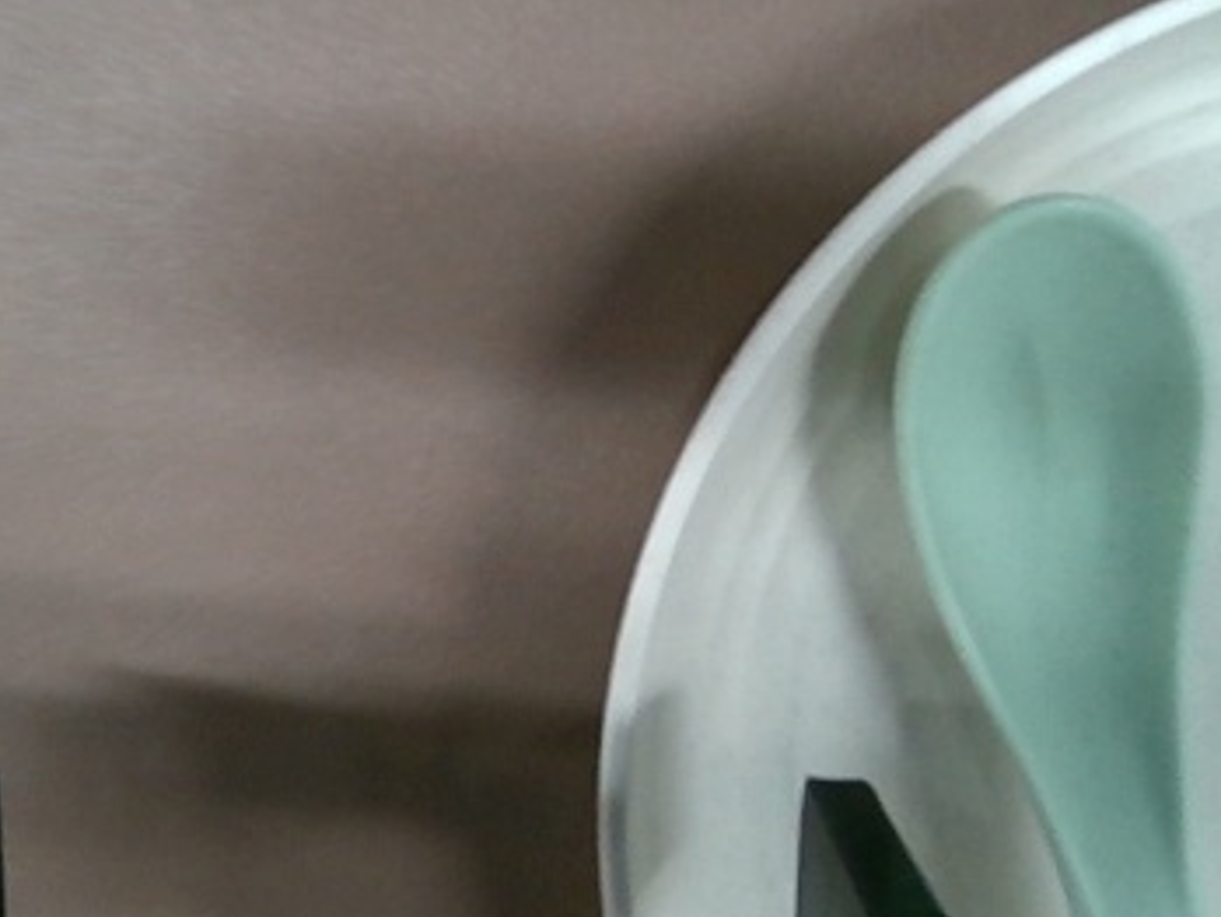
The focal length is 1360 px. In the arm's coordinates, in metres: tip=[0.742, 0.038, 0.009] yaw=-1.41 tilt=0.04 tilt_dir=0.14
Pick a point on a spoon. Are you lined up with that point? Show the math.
Spoon: at (1047, 376)
Going straight down, the gripper lands at: (406, 820)
Gap right in the image ≈ 0.078 m
Gap up in the image ≈ 0.057 m
Image right, in the arm's axes = (cos(yaw), sin(yaw)) = (cos(-1.41), sin(-1.41)) = (0.160, -0.987)
Image up, in the arm's axes = (-sin(yaw), cos(yaw)) = (0.987, 0.160)
Move = gap right * image right + gap up * image up = 0.078 * (0.160, -0.987) + 0.057 * (0.987, 0.160) = (0.069, -0.068) m
Goal = tip + move = (0.742, 0.038) + (0.069, -0.068) = (0.811, -0.030) m
Length of the move = sqrt(0.069^2 + (-0.068)^2) = 0.097 m
Lined up (within 0.02 m)? 0.097 >= 0.02, so no
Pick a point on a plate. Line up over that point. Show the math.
Plate: at (781, 656)
Going straight down, the gripper lands at: (406, 820)
Gap right in the image ≈ 0.048 m
Gap up in the image ≈ 0.021 m
Image right, in the arm's axes = (cos(yaw), sin(yaw)) = (cos(-1.41), sin(-1.41)) = (0.160, -0.987)
Image up, in the arm's axes = (-sin(yaw), cos(yaw)) = (0.987, 0.160)
Move = gap right * image right + gap up * image up = 0.048 * (0.160, -0.987) + 0.021 * (0.987, 0.160) = (0.028, -0.044) m
Goal = tip + move = (0.742, 0.038) + (0.028, -0.044) = (0.770, -0.006) m
Length of the move = sqrt(0.028^2 + (-0.044)^2) = 0.052 m
Already lined up (within 0.02 m)? 0.052 >= 0.02, so no
